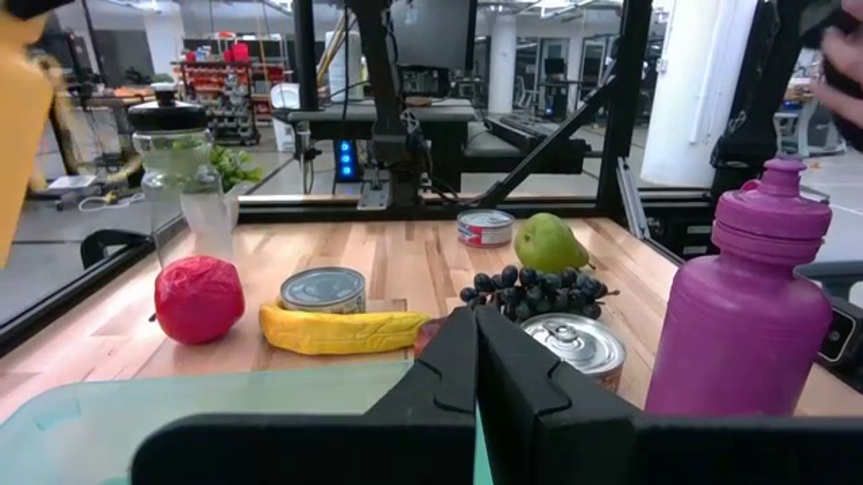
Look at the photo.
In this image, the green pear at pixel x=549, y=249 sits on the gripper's right.
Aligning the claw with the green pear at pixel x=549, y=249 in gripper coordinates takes 12.5cm to the right and 12.7cm down.
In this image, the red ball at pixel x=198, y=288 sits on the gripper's left.
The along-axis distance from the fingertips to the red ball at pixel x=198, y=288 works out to 24.8cm.
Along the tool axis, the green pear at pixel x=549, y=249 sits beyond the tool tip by 39.6cm.
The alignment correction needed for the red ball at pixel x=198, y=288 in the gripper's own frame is 21.9cm to the left and 10.9cm down.
